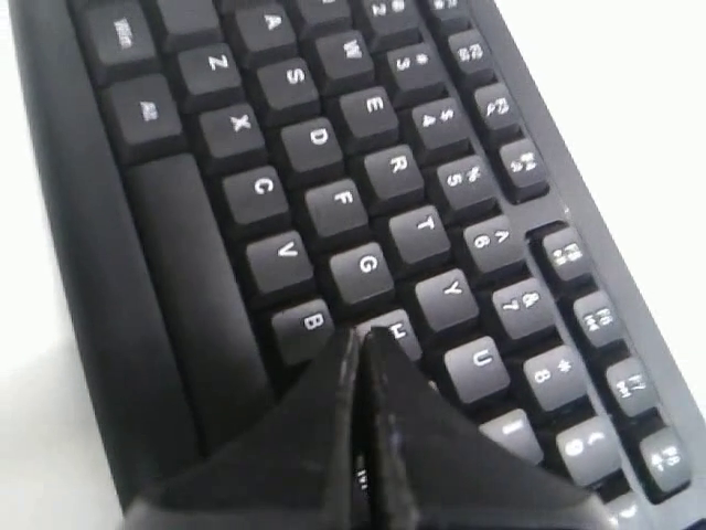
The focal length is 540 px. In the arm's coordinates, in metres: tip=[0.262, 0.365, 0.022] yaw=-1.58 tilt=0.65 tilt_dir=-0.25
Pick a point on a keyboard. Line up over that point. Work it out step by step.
Keyboard: at (273, 173)
Spot straight below the gripper: (347, 395)
Error right in the image ≈ -0.022 m
Error up in the image ≈ 0.057 m
Image right, in the arm's axes = (cos(yaw), sin(yaw)) = (cos(-1.58), sin(-1.58)) = (-0.009, -1.000)
Image up, in the arm's axes = (-sin(yaw), cos(yaw)) = (1.000, -0.009)
Move = error right × image right + error up × image up = -0.022 × (-0.009, -1.000) + 0.057 × (1.000, -0.009) = (0.057, 0.021) m
Target = tip + move = (0.262, 0.365) + (0.057, 0.021) = (0.319, 0.386) m
Length of the move = √(0.057² + 0.021²) = 0.061 m
Lined up before the move (within 0.02 m)? 0.061 ≥ 0.02, so no
